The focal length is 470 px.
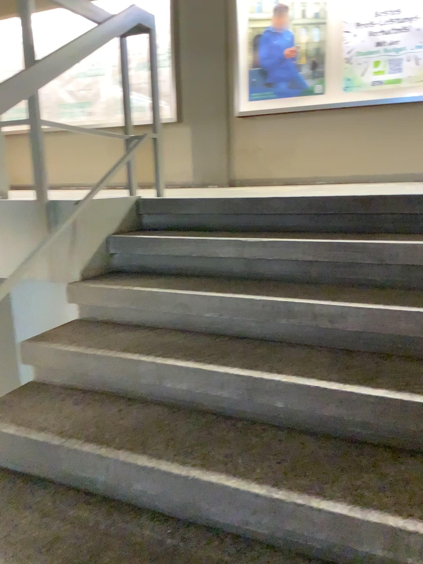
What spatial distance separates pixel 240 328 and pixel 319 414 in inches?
17.9

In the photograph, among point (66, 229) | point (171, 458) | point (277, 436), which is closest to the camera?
point (171, 458)

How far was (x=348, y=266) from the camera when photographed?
1.76 meters

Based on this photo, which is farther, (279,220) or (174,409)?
(279,220)

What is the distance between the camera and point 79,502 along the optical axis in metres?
1.34

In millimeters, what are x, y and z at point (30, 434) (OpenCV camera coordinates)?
(-534, 470, 1391)

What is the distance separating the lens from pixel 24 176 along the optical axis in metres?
2.47

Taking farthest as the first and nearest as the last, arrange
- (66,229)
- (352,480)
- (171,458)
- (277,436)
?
(66,229) > (277,436) > (171,458) > (352,480)

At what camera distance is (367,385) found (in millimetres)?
1288

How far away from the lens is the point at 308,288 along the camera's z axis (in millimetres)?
1735

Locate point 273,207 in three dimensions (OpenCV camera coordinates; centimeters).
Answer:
(30, -33, 225)

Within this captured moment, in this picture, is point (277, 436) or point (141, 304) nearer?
point (277, 436)

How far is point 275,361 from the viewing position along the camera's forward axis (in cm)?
148

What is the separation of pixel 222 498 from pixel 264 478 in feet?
0.37

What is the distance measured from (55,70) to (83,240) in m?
0.67

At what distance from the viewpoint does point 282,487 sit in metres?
1.12

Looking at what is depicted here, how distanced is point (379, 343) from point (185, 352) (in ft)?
2.10

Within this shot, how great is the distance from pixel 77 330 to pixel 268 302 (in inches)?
30.2

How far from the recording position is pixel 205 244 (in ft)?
6.56

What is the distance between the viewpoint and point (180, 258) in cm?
204

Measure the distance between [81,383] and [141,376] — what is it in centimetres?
30

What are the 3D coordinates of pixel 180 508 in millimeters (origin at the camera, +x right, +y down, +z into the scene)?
(-81, 632, 1270)

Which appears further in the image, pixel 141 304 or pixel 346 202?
pixel 346 202
